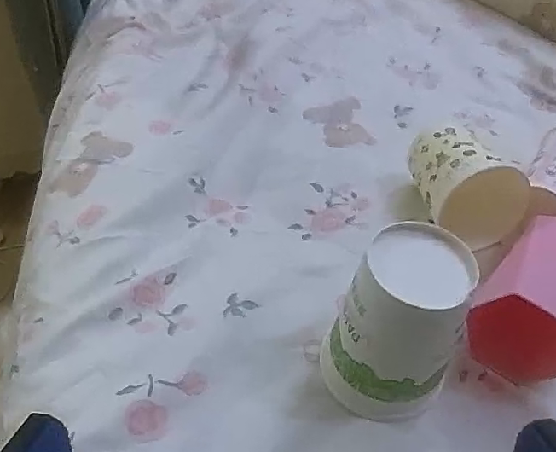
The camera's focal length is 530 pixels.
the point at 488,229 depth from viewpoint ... 331 mm
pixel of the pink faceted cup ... 531,300
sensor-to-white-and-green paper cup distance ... 215 mm
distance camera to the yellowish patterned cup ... 300 mm
